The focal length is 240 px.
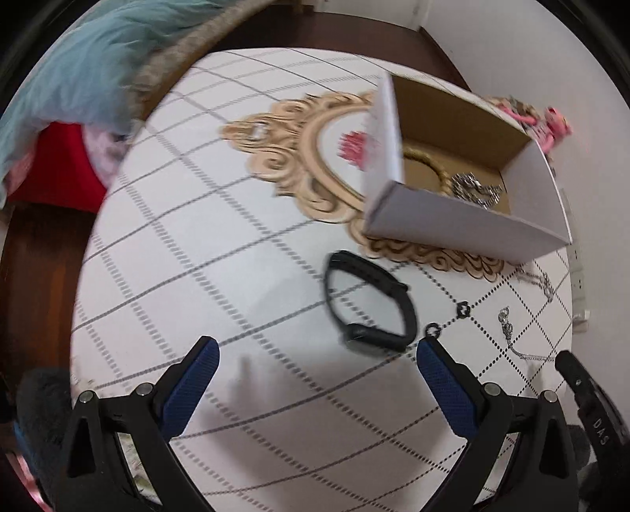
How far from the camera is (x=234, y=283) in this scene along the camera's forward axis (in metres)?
0.160

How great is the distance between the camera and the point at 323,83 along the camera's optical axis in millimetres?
223

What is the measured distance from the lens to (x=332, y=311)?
160mm

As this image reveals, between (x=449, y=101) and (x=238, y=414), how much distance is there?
0.970ft

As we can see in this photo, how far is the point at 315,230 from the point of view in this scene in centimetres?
17.4

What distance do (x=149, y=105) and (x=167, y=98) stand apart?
0.197 meters

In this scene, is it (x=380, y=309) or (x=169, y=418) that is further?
(x=380, y=309)

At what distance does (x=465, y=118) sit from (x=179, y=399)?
0.277 metres

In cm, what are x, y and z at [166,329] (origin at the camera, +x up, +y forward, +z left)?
(-4.5, 14.7, 10.9)

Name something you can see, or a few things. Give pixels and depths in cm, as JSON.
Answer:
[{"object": "black wristband", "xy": [368, 303], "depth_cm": 16.3}]

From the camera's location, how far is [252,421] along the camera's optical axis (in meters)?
0.137

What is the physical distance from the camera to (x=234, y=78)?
220 millimetres

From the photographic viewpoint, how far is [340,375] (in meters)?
0.149

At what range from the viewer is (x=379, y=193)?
0.128 meters

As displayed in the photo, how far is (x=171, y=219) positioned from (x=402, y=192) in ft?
0.559

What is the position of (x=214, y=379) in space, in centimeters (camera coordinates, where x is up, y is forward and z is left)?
(-7.6, 14.2, 7.0)

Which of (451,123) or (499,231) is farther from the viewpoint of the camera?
(451,123)

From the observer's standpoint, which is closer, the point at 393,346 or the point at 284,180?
the point at 393,346
